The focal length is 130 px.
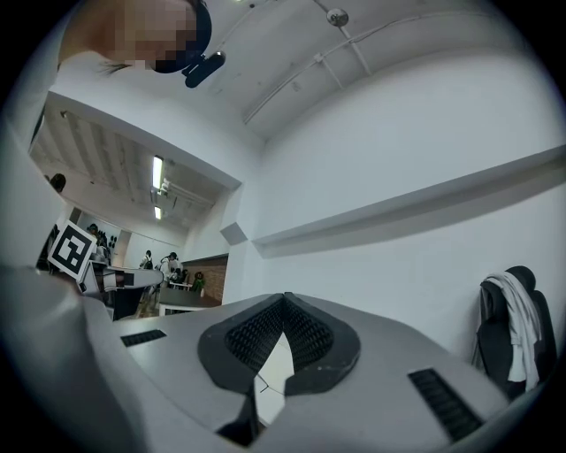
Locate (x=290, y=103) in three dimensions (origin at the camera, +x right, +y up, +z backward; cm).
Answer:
(8.6, 161.5, -139.0)

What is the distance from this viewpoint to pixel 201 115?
3.866 feet

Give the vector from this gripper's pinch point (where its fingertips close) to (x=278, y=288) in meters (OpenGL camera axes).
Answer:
(-0.040, -0.451, -0.922)

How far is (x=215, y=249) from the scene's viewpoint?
6.552 ft

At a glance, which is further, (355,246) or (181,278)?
(181,278)

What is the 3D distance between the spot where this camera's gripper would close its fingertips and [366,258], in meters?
0.738

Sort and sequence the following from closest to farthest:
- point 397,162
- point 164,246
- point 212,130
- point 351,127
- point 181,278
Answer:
1. point 397,162
2. point 351,127
3. point 212,130
4. point 181,278
5. point 164,246

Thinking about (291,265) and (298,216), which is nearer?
(298,216)

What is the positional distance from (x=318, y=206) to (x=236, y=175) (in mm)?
1064

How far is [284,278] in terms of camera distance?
3.366ft

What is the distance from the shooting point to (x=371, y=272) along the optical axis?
2.033 feet

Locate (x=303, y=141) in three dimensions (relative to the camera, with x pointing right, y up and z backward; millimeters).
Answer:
(200, 867, -1210)

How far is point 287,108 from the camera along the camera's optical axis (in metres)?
1.450

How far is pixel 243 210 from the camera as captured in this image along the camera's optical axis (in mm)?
1271

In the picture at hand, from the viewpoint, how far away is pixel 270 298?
9.8cm

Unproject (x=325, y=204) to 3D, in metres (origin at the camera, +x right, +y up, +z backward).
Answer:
(0.255, 0.134, -0.785)

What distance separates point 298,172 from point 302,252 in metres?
0.667

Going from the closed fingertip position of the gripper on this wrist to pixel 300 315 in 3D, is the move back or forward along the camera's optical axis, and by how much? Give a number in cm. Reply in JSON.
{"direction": "back", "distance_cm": 2.3}

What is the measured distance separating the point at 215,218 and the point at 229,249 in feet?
4.292

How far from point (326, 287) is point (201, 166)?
5.243ft

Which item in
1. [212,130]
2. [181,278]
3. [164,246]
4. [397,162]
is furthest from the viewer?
[164,246]

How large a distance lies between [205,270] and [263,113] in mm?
2956

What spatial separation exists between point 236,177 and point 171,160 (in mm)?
2054

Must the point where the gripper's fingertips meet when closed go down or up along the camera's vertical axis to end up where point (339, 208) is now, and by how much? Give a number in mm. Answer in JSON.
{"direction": "up", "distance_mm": 157}

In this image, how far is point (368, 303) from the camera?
1.894 feet

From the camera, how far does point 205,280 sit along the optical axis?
7.494ft

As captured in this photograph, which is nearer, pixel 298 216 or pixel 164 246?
pixel 298 216
